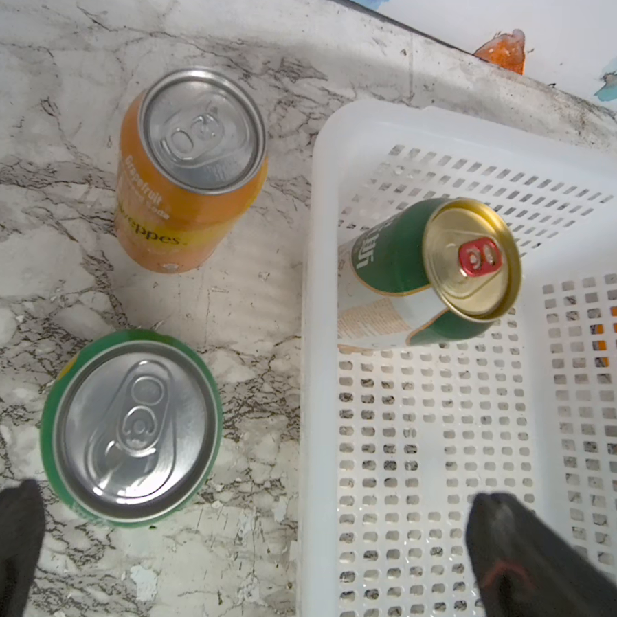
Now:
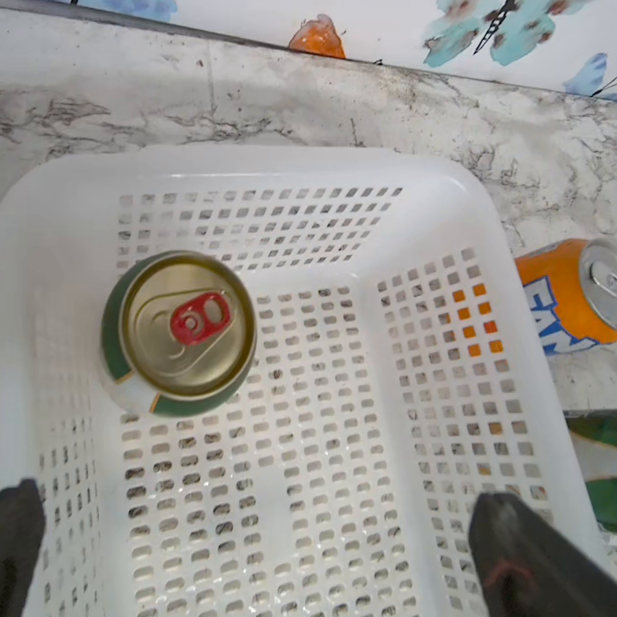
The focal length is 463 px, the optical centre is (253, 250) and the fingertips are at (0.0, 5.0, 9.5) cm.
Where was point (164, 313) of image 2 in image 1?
[453, 244]
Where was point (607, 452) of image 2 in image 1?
out of view
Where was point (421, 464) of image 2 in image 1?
[567, 458]
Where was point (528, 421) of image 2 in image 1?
out of view
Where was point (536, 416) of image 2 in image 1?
out of view
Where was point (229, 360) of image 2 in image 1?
[495, 299]
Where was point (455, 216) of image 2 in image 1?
out of view
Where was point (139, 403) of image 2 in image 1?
[416, 317]
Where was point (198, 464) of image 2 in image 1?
[374, 403]
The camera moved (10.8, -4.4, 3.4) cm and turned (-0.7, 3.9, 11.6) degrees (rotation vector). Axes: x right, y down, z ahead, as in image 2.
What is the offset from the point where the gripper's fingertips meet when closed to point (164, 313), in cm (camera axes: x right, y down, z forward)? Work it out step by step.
In image 1: (453, 244)
Lens distortion: small
Corrected for the turn = (453, 244) rotated by (0.7, -3.9, -11.6) degrees = (411, 203)
Disparity in x = 411 - 164 = 247 px
Pixels from centre = 411 - 253 = 158 px
Depth = (focal length · move right - pixels from centre · move ahead) / disparity = (463 · 10.8 - 158 · 3.4) / 247 = (5000.4 - 537.2) / 247 = 4463.2 / 247 = 18.1 cm
Right of the camera ≈ -3.5 cm
Down from the camera ≈ 2.3 cm
Offset = (right, down, depth) - fingertips = (-3.5, 2.3, 18.1) - (0.0, 5.0, 9.5) = (-3.5, -2.7, 8.6) cm
Between the fingers? no
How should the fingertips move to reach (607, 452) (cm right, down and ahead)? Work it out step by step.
In image 1: out of view, so can't triangulate
Depth ≈ 25.1 cm
Right of the camera ≈ 19.2 cm
Down from the camera ≈ 10.3 cm
Offset = (right, down, depth) - fingertips = (19.2, 10.3, 25.1) - (0.0, 5.0, 9.5) = (19.2, 5.3, 15.6) cm
Between the fingers? no
